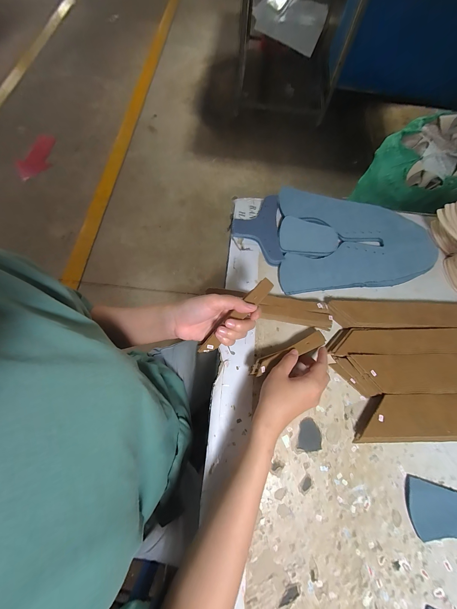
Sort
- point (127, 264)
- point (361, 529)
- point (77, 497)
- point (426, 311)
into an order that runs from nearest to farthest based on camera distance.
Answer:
point (77, 497) → point (361, 529) → point (426, 311) → point (127, 264)

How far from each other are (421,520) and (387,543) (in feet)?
0.18

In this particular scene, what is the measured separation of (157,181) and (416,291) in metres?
1.63

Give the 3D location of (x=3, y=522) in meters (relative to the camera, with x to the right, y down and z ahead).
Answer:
(-0.125, 0.121, 0.124)

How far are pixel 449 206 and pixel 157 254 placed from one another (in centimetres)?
137.3

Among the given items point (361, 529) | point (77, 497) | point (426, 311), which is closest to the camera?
point (77, 497)

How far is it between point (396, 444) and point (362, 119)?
236.6cm

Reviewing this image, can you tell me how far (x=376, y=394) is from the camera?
33.4 cm

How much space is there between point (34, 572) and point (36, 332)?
149 millimetres

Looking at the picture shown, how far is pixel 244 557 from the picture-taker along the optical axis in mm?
231

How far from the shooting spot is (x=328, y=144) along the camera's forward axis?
1909 millimetres

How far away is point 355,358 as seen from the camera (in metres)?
0.33

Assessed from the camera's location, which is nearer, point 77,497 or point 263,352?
point 77,497

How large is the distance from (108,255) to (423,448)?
1.63 meters

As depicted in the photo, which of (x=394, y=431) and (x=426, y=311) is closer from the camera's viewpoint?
(x=394, y=431)

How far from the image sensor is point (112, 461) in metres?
0.18

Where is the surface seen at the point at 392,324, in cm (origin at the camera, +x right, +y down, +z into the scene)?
(26.5, 3.3, 36.0)

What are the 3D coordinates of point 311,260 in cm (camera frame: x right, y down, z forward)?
(15.1, -8.0, 40.5)

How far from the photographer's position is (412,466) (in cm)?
31.2

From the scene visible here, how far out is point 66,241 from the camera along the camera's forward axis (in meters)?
1.40

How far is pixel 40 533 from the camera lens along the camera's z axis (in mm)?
135

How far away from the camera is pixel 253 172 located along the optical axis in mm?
1636

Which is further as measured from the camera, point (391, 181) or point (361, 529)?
point (391, 181)
